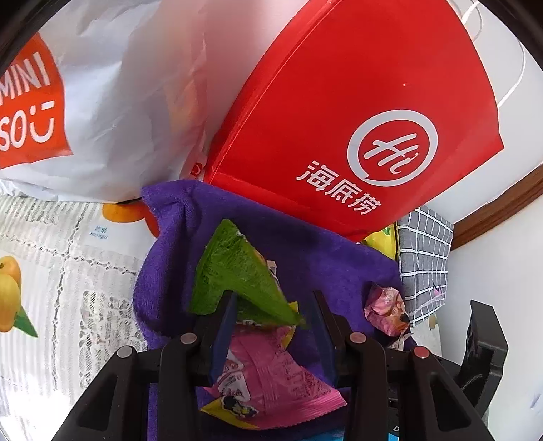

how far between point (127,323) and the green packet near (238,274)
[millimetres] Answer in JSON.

{"value_mm": 95}

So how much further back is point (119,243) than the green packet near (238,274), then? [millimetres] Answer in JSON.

{"value_mm": 22}

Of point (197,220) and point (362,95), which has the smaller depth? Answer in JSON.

{"value": "point (362,95)"}

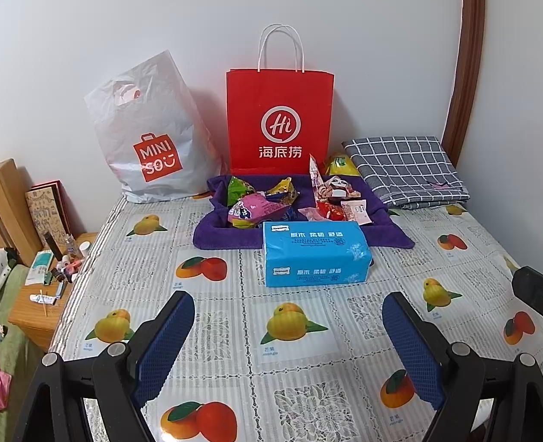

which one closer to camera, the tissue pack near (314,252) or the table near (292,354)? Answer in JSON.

{"value": "table"}

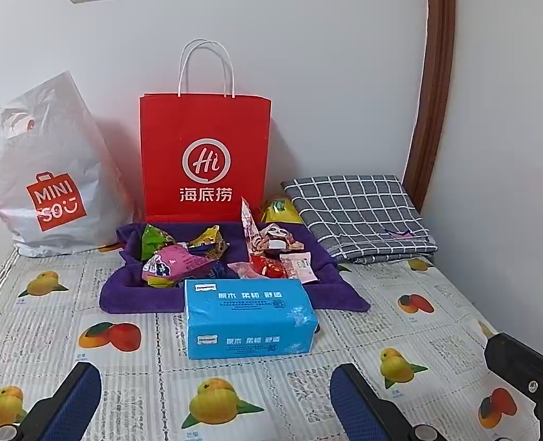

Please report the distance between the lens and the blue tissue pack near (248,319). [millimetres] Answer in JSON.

{"value_mm": 344}

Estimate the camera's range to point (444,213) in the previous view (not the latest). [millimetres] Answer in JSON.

{"value_mm": 551}

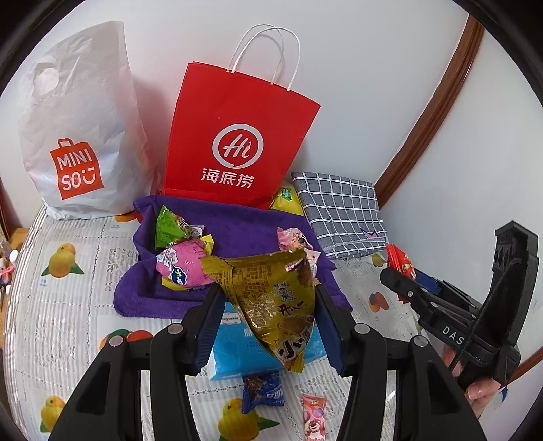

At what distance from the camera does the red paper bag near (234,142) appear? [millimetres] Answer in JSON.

{"value_mm": 309}

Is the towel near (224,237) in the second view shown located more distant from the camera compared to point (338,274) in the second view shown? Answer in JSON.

{"value": true}

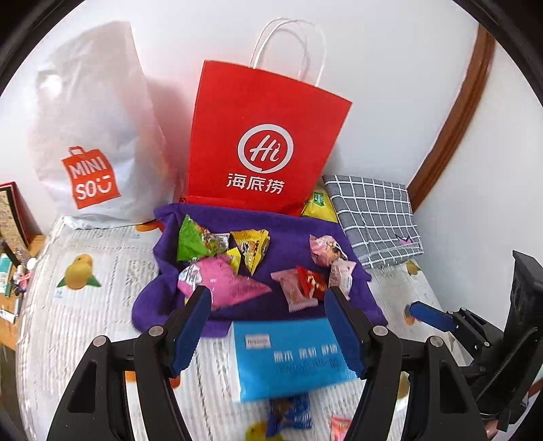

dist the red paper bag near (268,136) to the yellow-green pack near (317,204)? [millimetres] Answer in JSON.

{"value_mm": 202}

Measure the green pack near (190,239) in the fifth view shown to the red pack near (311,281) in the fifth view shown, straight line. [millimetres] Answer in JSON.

{"value_mm": 178}

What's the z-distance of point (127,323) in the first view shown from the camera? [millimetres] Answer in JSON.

{"value_mm": 121}

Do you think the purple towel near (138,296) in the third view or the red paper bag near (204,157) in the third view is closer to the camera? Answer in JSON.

{"value": "purple towel"}

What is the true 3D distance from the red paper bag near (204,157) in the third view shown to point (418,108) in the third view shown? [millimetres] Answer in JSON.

{"value_mm": 608}

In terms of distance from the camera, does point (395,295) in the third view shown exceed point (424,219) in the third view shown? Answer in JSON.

{"value": false}

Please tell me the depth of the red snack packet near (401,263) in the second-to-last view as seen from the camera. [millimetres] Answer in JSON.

{"value_mm": 170}

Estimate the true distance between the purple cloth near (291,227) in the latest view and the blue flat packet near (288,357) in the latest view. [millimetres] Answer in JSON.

{"value_mm": 255}

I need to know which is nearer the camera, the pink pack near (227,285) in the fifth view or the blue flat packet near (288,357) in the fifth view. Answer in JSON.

{"value": "blue flat packet"}

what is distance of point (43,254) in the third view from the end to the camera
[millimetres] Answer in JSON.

{"value_mm": 478}

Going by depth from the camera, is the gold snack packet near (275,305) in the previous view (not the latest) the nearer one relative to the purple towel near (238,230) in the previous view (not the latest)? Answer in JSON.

{"value": true}

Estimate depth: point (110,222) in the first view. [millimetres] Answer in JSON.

{"value_mm": 150}

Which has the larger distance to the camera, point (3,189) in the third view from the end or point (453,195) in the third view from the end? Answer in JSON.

{"value": "point (453,195) in the third view from the end"}

